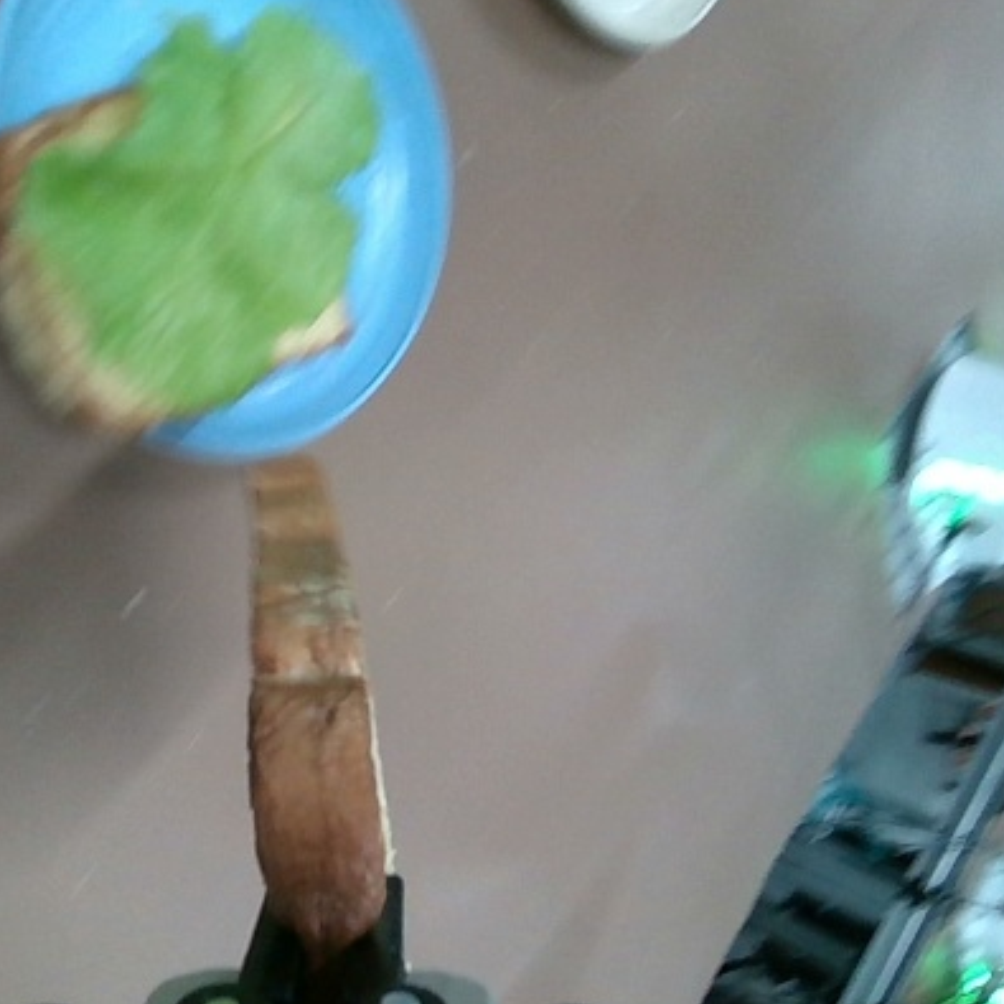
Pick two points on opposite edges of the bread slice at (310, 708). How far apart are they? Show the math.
Actual size: about 1.8 cm
Edges: (250, 716), (369, 701)
Size in the image = sqrt((369 - 250)^2 + (716 - 701)^2) = 120 px
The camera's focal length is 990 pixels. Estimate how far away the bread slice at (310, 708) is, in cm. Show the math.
Distance from the camera = focal length * actual size / size in the image = 990 * 1.8 / 120 = 14.8 cm
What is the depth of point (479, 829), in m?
0.585
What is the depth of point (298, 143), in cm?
35.4
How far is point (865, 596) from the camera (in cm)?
83.5
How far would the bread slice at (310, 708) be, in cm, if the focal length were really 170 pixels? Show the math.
Distance from the camera = focal length * actual size / size in the image = 170 * 1.8 / 120 = 2.5 cm
